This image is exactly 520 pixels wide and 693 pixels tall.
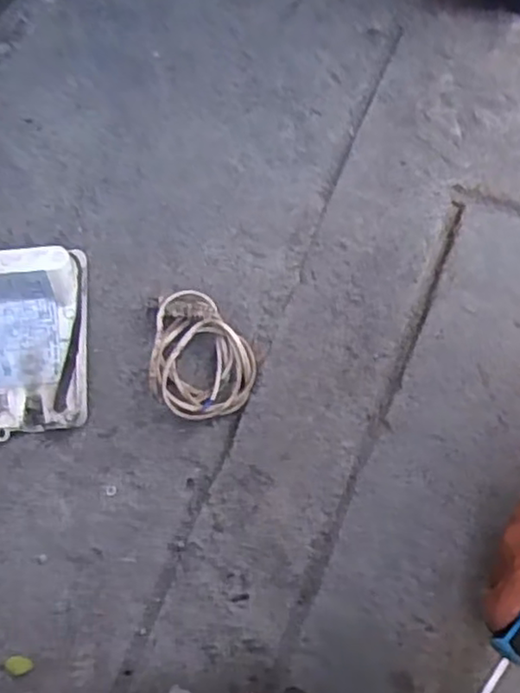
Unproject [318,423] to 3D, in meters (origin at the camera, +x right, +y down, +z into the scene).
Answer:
(0.047, 0.063, 0.552)

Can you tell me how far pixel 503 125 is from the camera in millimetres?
613

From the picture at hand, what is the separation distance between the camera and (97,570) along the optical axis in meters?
0.528

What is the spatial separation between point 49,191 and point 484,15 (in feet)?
1.395

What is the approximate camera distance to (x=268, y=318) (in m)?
0.569

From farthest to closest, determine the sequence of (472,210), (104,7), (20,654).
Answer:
(104,7) → (472,210) → (20,654)

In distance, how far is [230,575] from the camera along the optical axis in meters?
0.530

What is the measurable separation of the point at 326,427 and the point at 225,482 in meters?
0.093

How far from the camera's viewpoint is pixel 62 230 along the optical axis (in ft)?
1.950

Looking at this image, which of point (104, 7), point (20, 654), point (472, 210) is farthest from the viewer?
point (104, 7)

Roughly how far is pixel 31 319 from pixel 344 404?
268 millimetres

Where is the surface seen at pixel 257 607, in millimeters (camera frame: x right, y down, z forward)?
(-2, 206, 523)

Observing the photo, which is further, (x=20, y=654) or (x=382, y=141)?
(x=382, y=141)

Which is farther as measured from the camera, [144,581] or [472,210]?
[472,210]

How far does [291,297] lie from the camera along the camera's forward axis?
570mm

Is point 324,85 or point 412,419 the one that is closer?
point 412,419

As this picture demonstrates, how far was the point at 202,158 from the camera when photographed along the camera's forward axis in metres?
0.607

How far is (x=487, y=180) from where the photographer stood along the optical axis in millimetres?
594

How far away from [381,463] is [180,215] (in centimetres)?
26.7

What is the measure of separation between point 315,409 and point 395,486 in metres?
0.088

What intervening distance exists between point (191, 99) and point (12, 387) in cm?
29.6

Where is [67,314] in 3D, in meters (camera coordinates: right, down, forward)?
(-0.159, -0.026, 0.567)

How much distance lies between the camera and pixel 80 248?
592mm
